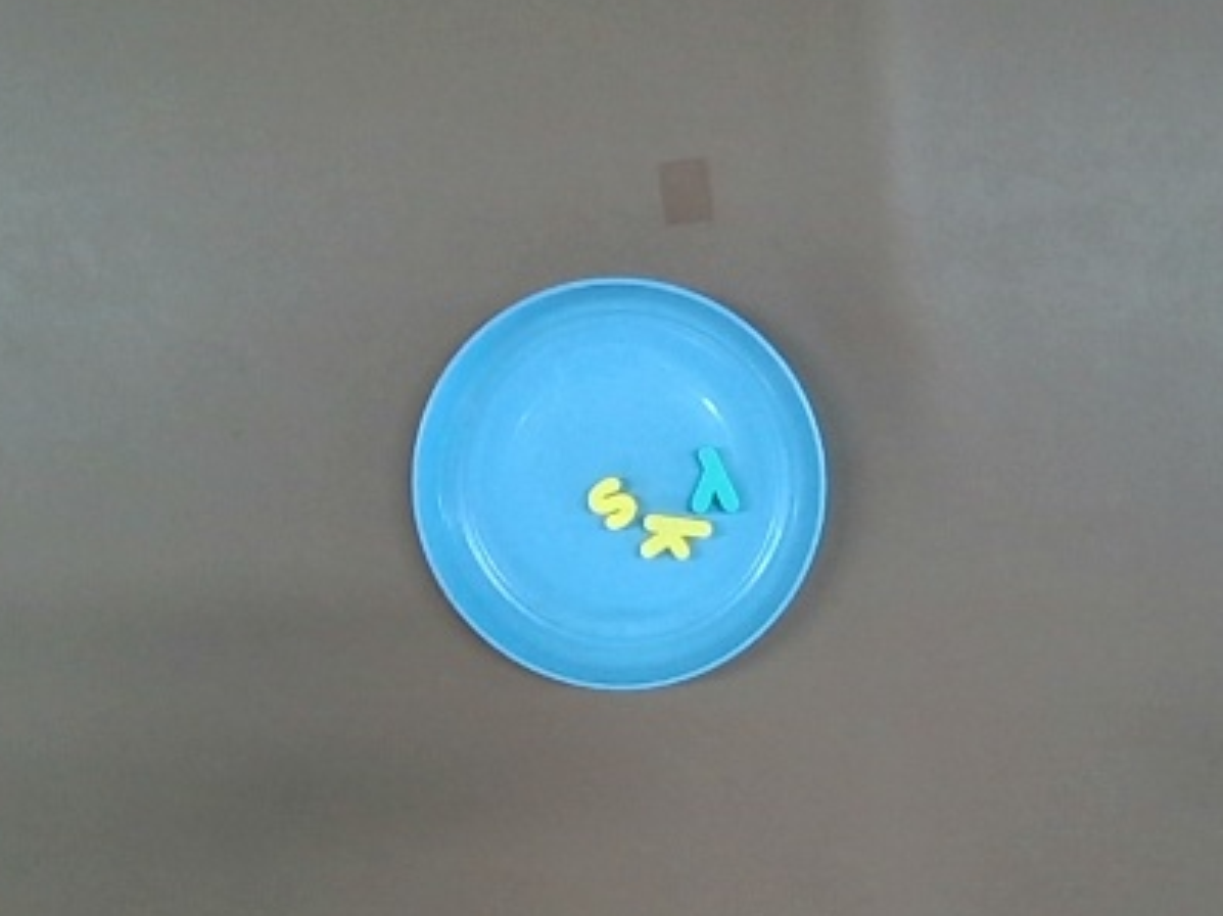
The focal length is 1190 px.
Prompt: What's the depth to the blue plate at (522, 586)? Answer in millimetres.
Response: 592

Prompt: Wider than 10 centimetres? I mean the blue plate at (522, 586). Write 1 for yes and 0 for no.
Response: 1

